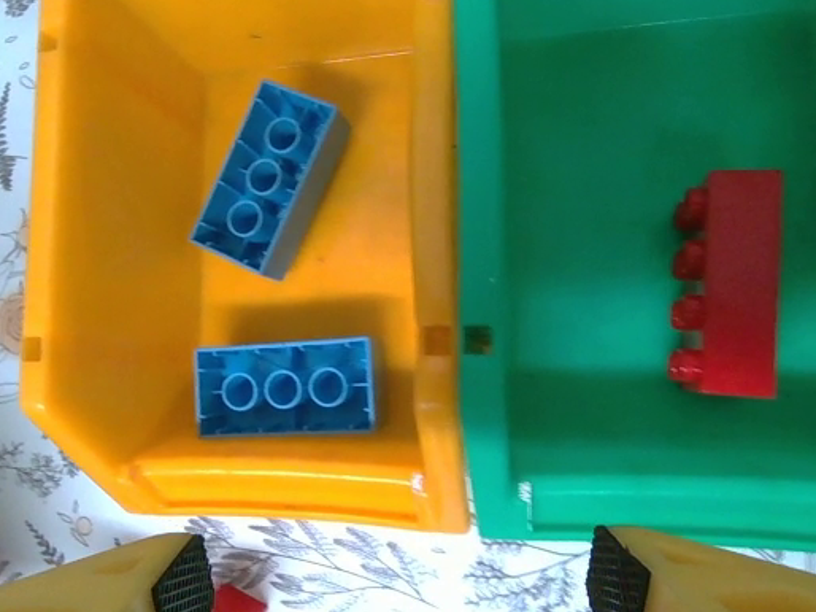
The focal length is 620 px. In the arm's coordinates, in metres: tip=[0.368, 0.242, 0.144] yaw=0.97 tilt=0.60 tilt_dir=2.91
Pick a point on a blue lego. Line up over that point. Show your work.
Blue lego: at (286, 151)
Spot straight below the gripper: (463, 488)
Offset right in the image ≈ -0.061 m
Offset up in the image ≈ 0.110 m
Image right, in the arm's axes = (cos(yaw), sin(yaw)) = (cos(0.97), sin(0.97)) = (0.565, 0.825)
Image up, in the arm's axes = (-sin(yaw), cos(yaw)) = (-0.825, 0.565)
Move = offset right * image right + offset up * image up = -0.061 * (0.565, 0.825) + 0.110 * (-0.825, 0.565) = (-0.125, 0.012) m
New position = tip + move = (0.368, 0.242) + (-0.125, 0.012) = (0.243, 0.254) m
Distance to move = sqrt((-0.125)^2 + 0.012^2) = 0.126 m
Lined up before the move (within 0.02 m)? 0.126 >= 0.02, so no
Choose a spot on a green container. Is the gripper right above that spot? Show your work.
Green container: at (629, 69)
Spot straight below the gripper: (463, 488)
Offset right in the image ≈ 0.056 m
Offset up in the image ≈ 0.136 m
Image right, in the arm's axes = (cos(yaw), sin(yaw)) = (cos(0.97), sin(0.97)) = (0.565, 0.825)
Image up, in the arm's axes = (-sin(yaw), cos(yaw)) = (-0.825, 0.565)
Move = offset right * image right + offset up * image up = 0.056 * (0.565, 0.825) + 0.136 * (-0.825, 0.565) = (-0.081, 0.123) m
New position = tip + move = (0.368, 0.242) + (-0.081, 0.123) = (0.287, 0.365) m
Distance to move = sqrt((-0.081)^2 + 0.123^2) = 0.147 m
Lined up (within 0.02 m)? 0.147 >= 0.02, so no
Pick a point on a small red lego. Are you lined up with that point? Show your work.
Small red lego: at (731, 215)
Spot straight below the gripper: (463, 488)
Offset right in the image ≈ 0.076 m
Offset up in the image ≈ 0.074 m
Image right, in the arm's axes = (cos(yaw), sin(yaw)) = (cos(0.97), sin(0.97)) = (0.565, 0.825)
Image up, in the arm's axes = (-sin(yaw), cos(yaw)) = (-0.825, 0.565)
Move = offset right * image right + offset up * image up = 0.076 * (0.565, 0.825) + 0.074 * (-0.825, 0.565) = (-0.018, 0.105) m
New position = tip + move = (0.368, 0.242) + (-0.018, 0.105) = (0.350, 0.347) m
Distance to move = sqrt((-0.018)^2 + 0.105^2) = 0.107 m
Lined up (within 0.02 m)? 0.107 >= 0.02, so no
